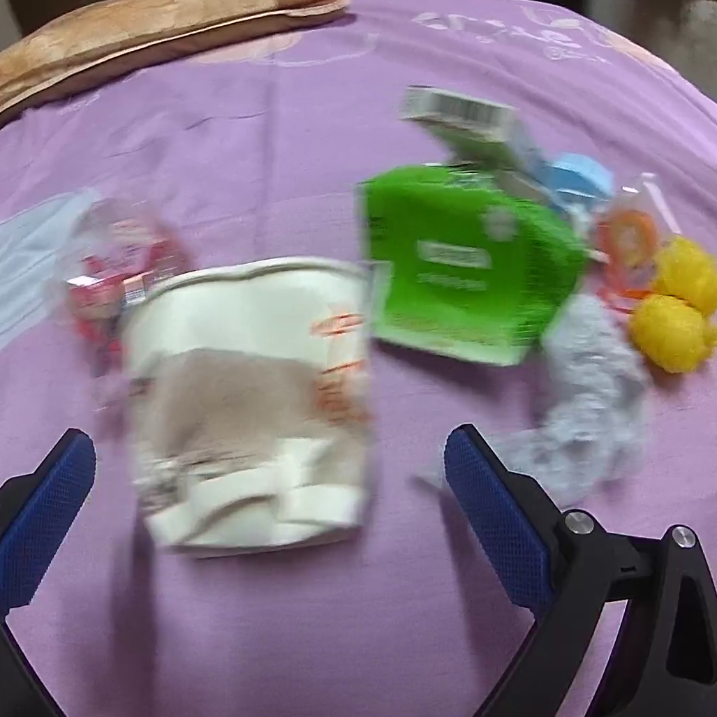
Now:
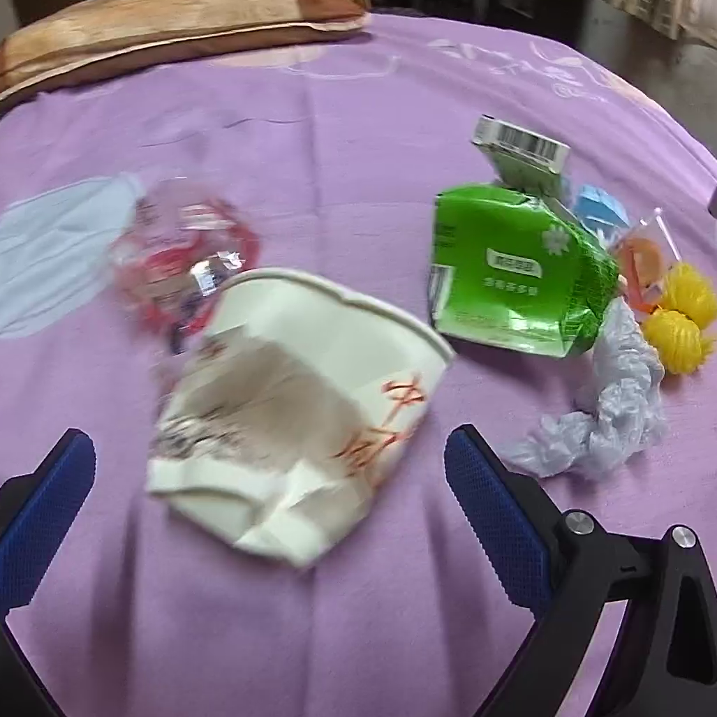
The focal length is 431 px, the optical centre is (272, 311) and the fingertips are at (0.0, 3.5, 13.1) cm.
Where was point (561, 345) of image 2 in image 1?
[510, 351]
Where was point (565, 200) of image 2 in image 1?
[528, 172]
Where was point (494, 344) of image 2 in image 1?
[433, 351]
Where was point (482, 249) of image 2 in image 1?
[413, 240]
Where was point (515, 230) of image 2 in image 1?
[450, 214]
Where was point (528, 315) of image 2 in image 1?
[476, 315]
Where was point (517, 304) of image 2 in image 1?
[463, 301]
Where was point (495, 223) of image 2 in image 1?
[426, 208]
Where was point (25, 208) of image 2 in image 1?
[0, 230]
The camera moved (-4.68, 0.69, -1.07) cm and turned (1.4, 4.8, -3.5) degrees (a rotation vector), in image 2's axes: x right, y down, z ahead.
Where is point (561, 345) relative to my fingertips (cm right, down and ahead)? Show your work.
Same point in image 1: (510, 351)
Lens distortion: too large to triangulate
Depth ≈ 13.7 cm
Right of the camera ≈ 11.0 cm
Down from the camera ≈ 1.3 cm
From the fingertips = (right, down, depth) - fingertips = (11.0, 1.3, 13.7) - (0.0, 3.5, 13.1) = (11.0, -2.2, 0.6) cm
Would the fingertips close on that exact spot? no
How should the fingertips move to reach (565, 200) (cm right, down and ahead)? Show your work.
Same point in image 1: (528, 172)
Lens distortion: too large to triangulate
Depth ≈ 17.0 cm
Right of the camera ≈ 14.4 cm
Down from the camera ≈ -5.5 cm
From the fingertips = (right, down, depth) - fingertips = (14.4, -5.5, 17.0) - (0.0, 3.5, 13.1) = (14.4, -9.0, 3.9) cm
Would the fingertips close on that exact spot? no
